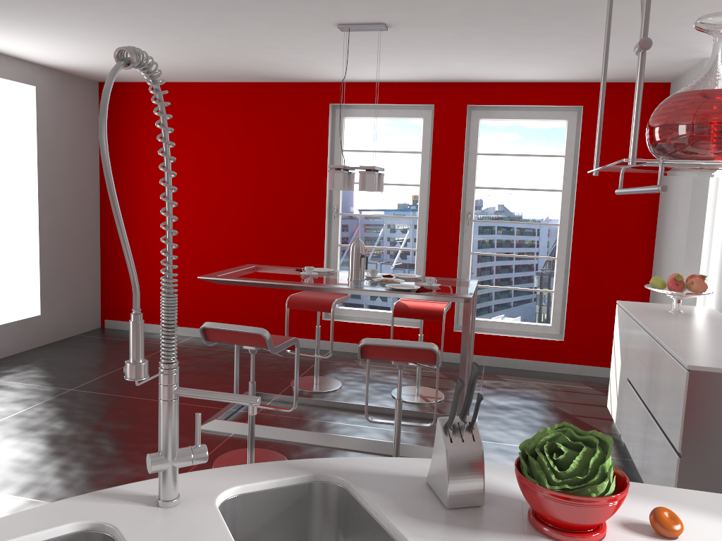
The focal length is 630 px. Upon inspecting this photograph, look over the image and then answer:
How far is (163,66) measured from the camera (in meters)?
5.51

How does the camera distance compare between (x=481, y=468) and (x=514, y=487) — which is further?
(x=514, y=487)

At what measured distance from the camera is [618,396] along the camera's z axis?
4.17 meters

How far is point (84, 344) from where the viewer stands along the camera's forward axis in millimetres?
6043

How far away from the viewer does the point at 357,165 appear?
20.0 feet

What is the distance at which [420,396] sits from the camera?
487 centimetres

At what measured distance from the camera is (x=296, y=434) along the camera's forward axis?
155 inches

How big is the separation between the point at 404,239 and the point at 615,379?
2.46 metres

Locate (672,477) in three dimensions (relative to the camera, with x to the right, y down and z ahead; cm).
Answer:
(140, 93, 281)

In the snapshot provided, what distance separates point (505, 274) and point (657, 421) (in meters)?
2.85

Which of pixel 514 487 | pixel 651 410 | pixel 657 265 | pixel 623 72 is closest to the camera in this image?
pixel 514 487

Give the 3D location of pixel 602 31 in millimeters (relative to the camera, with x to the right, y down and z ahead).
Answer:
(1470, -1457, 3806)

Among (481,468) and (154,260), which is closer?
(481,468)

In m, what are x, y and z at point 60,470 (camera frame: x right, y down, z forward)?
(-1.63, 1.09, 3.40)

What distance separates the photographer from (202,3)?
11.7ft

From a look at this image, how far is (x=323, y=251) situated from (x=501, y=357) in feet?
6.48

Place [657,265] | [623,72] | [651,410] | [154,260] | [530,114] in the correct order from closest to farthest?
[651,410] < [623,72] < [657,265] < [530,114] < [154,260]

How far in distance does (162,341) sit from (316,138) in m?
4.95

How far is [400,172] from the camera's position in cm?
601

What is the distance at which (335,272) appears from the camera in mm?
4418

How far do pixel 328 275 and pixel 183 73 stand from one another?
2816 mm

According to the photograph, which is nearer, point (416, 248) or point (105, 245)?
point (416, 248)

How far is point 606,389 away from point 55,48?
17.4ft
